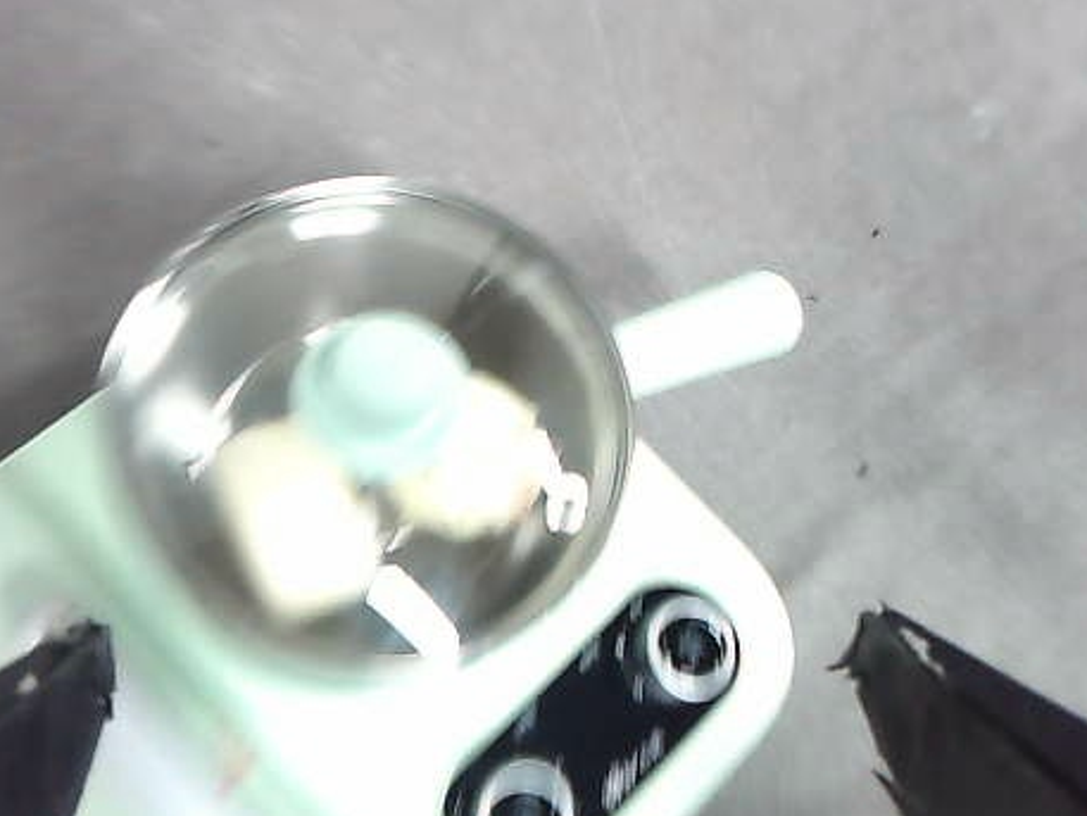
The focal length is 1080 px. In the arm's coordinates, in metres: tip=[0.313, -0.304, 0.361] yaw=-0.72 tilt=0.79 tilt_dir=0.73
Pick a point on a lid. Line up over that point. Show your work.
Lid: pixel (367, 396)
Spot straight below the gripper: (403, 805)
Offset right in the picture ≈ -0.017 m
Offset up in the picture ≈ 0.093 m
Picture right, in the arm's axes = (cos(yaw), sin(yaw)) = (cos(-0.72), sin(-0.72)) = (0.752, -0.659)
Picture up, in the arm's axes = (-sin(yaw), cos(yaw)) = (0.659, 0.752)
Move = offset right × picture right + offset up × picture up = -0.017 × (0.752, -0.659) + 0.093 × (0.659, 0.752) = (0.049, 0.081) m
Target = tip + move = (0.313, -0.304) + (0.049, 0.081) = (0.362, -0.223) m
Distance to move = √(0.049² + 0.081²) = 0.095 m
Lined up before the move (within 0.02 m)? 0.095 ≥ 0.02, so no
